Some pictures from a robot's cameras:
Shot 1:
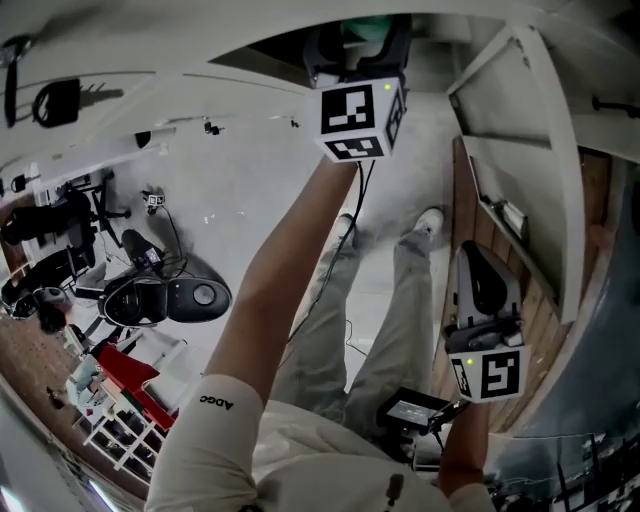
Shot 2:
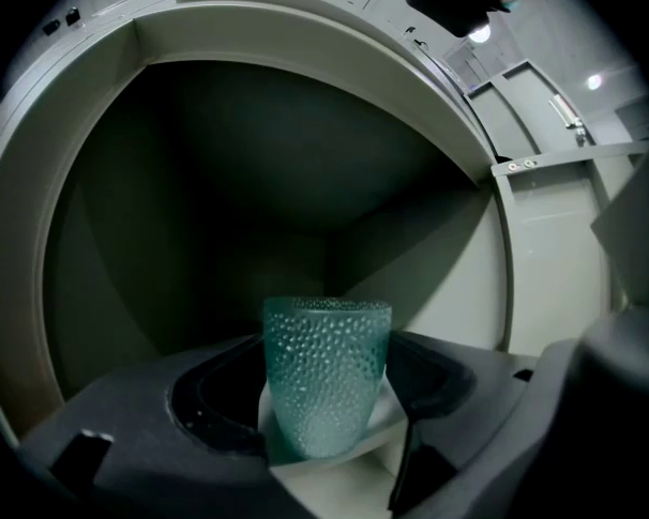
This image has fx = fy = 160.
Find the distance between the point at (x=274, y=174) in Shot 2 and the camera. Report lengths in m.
I'd say 0.181 m.
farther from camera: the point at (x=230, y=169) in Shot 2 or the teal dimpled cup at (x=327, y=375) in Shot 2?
That would be the point at (x=230, y=169) in Shot 2.
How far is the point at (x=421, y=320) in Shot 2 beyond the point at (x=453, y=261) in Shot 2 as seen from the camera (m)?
Roughly 0.026 m farther from the camera.
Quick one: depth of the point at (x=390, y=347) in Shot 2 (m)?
About 0.081 m from the camera.
